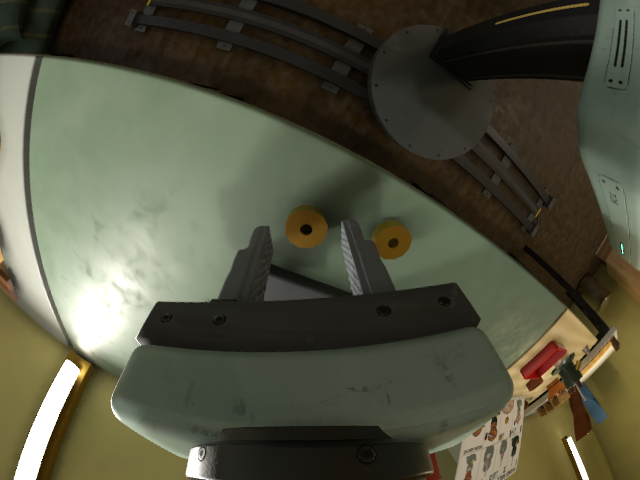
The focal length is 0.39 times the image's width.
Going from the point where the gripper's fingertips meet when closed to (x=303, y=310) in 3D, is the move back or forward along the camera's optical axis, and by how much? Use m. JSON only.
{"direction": "back", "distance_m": 0.091}

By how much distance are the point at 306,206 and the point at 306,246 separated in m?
0.029

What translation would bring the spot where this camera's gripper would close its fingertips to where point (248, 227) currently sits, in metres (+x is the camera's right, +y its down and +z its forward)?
(-0.046, -0.007, 0.020)

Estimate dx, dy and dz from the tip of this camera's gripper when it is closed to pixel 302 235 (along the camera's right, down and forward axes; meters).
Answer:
(-0.003, 0.000, 0.008)

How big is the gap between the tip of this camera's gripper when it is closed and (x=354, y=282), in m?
0.060

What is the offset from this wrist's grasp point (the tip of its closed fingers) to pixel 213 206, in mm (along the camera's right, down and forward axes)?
(-71, -22, 10)

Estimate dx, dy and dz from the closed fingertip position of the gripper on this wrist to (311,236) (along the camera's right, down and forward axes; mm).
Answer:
(3, 0, 9)

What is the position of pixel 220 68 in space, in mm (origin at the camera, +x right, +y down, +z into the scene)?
(-354, -610, 680)

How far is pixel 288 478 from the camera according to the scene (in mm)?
26

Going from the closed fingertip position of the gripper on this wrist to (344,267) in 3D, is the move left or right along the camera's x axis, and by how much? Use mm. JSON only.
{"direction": "right", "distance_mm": 30}

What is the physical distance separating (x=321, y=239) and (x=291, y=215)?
28 millimetres

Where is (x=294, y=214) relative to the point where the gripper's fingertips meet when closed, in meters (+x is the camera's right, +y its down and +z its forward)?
(-0.008, -0.014, 0.000)

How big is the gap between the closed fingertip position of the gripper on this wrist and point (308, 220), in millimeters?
11

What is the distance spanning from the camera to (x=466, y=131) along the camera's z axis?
1.989ft

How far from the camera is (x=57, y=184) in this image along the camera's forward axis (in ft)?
0.475

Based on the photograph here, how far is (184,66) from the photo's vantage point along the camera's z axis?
0.655m

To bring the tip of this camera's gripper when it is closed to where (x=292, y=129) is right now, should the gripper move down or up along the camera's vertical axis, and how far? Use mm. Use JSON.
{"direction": "up", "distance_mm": 70}

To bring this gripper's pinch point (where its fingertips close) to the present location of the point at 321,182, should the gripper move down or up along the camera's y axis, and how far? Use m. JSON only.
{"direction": "up", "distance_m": 0.037}

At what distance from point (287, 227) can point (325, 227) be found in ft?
0.086

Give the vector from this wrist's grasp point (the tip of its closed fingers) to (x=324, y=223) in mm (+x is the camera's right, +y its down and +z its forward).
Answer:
(12, -9, 5)
